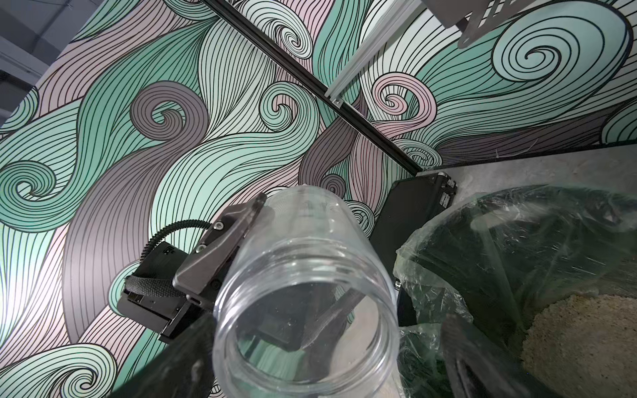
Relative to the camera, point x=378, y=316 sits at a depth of 9 centimeters.
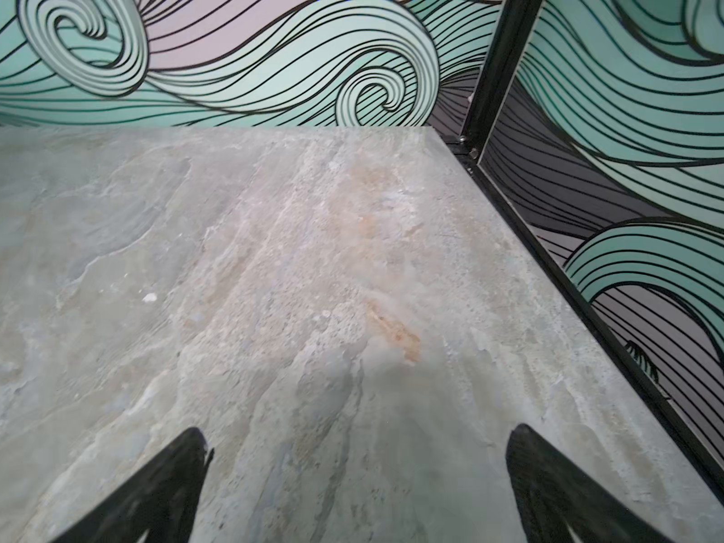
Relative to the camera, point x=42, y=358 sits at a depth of 17 centimeters.
